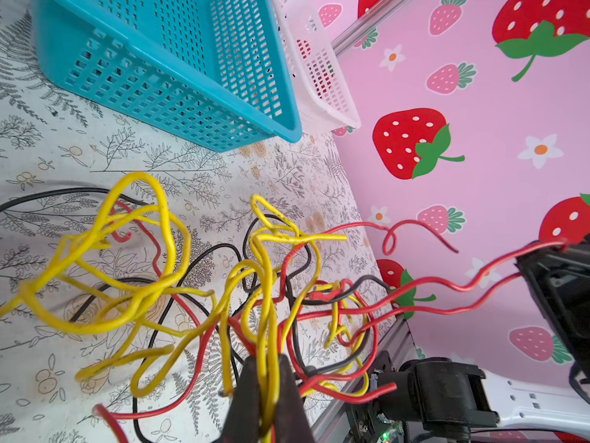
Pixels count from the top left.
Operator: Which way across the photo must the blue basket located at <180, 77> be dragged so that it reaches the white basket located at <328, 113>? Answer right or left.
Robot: right
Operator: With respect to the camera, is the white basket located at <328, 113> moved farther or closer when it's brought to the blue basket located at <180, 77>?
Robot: closer
